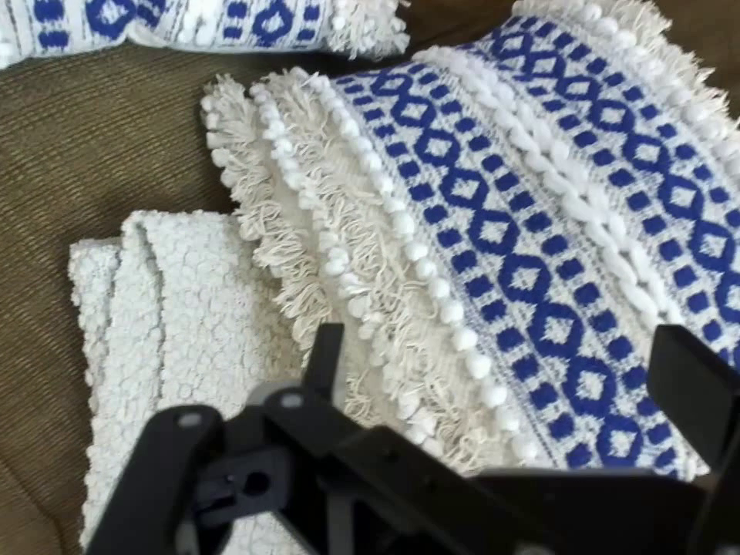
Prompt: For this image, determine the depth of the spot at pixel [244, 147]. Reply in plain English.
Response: The distance between the lens and the spot at pixel [244, 147] is 0.467m.

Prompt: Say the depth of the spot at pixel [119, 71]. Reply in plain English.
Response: The depth of the spot at pixel [119, 71] is 0.440m.

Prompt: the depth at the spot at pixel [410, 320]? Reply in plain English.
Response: In this image, the depth of the spot at pixel [410, 320] is roughly 0.392m.

